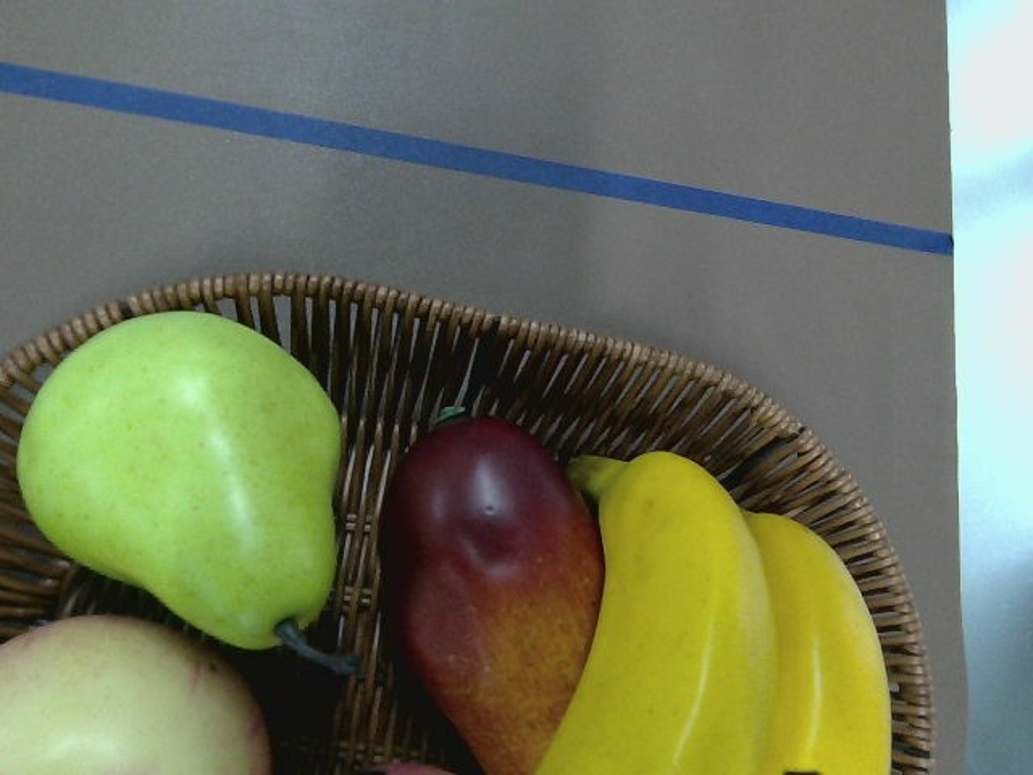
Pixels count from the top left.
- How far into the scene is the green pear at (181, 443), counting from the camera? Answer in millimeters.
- 169 mm.
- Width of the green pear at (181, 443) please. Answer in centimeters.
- 7.7 cm.
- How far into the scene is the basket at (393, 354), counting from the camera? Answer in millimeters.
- 232 mm.
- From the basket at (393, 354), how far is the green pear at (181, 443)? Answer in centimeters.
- 7.7 cm.
